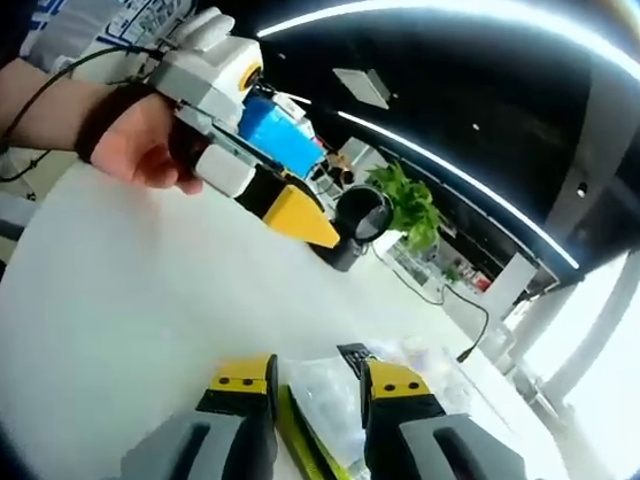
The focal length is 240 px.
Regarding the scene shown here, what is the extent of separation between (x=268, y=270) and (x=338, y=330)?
0.087 m

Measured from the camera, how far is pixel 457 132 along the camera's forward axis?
2.925 meters

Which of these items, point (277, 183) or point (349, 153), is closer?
point (277, 183)

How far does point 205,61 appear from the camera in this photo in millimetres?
113

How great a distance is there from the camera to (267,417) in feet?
0.208

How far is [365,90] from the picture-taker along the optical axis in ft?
11.688

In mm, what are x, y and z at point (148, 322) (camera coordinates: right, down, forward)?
(-84, 40, 92)

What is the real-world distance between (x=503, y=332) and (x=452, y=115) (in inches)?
119.63

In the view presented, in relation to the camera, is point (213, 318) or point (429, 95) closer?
point (213, 318)

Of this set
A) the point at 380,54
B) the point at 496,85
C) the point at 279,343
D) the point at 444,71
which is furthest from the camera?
the point at 380,54

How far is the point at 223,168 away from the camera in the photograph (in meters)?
0.122

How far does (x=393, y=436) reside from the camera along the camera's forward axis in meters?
0.050

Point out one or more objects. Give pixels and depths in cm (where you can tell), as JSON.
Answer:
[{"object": "white table", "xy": [120, 338]}, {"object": "clear packet", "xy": [344, 411]}, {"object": "dark scanner", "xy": [355, 227], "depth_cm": 35.4}]

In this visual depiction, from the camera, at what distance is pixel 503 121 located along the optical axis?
1965mm

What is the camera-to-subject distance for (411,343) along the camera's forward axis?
31.5 centimetres

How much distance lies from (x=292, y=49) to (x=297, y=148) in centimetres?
505.2

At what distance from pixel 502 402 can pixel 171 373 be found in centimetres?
65.7

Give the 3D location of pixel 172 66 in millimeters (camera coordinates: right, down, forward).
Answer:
(-96, -112, 105)
